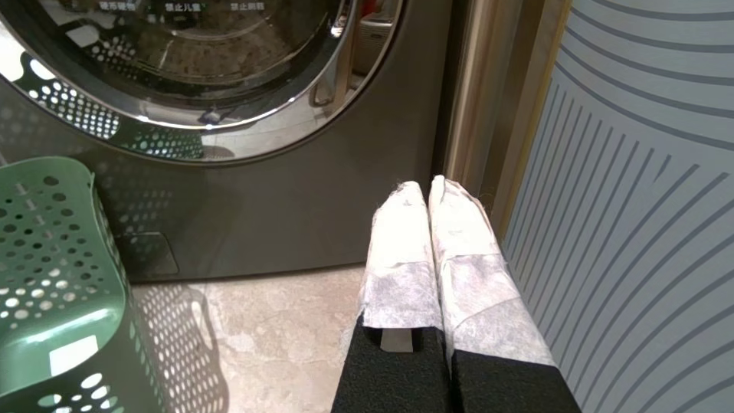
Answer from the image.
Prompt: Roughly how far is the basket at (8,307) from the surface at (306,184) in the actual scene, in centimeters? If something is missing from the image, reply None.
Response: 50.4 cm

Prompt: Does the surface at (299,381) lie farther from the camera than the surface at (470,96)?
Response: Yes

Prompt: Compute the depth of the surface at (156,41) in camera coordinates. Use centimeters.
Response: 60.7 cm

